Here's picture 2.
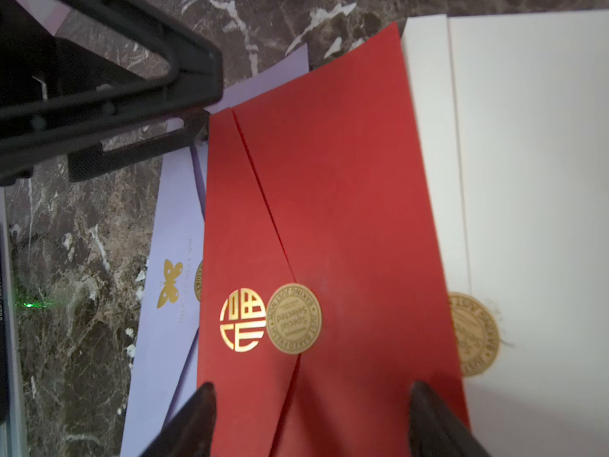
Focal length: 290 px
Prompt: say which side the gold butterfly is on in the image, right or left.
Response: left

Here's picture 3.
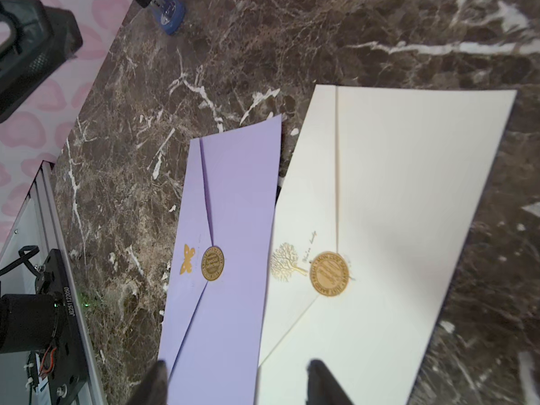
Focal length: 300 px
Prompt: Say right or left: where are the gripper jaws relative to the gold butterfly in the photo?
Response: right

